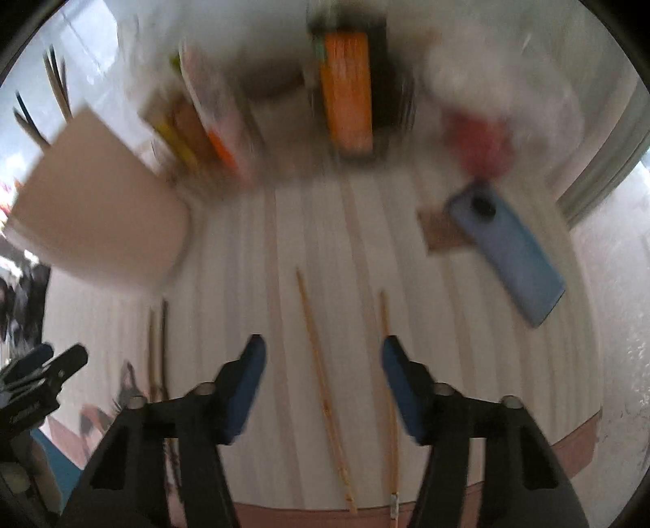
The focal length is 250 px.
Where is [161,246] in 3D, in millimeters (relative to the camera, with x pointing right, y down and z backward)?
(-177, -33, -228)

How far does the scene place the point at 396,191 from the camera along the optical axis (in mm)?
257

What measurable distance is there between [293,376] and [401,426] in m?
0.109

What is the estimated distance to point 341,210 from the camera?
0.260m

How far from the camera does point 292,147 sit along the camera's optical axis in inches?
9.29

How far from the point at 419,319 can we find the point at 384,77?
225 millimetres

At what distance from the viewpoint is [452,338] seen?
20.3cm

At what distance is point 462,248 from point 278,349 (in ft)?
0.682

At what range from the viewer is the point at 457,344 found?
0.657ft

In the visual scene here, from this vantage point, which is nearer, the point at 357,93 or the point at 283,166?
the point at 357,93

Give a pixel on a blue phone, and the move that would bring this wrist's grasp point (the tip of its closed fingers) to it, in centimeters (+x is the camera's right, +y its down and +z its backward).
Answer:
[508, 252], offset (19.1, -6.2, -8.1)

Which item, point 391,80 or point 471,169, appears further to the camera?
point 471,169

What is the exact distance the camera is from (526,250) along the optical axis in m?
0.206

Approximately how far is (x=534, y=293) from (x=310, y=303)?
0.235 metres

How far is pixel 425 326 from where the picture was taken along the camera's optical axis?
0.211 m

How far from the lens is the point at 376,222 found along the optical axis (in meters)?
0.249

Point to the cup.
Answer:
(102, 211)

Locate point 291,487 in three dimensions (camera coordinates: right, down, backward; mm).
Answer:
(-33, 208, -179)
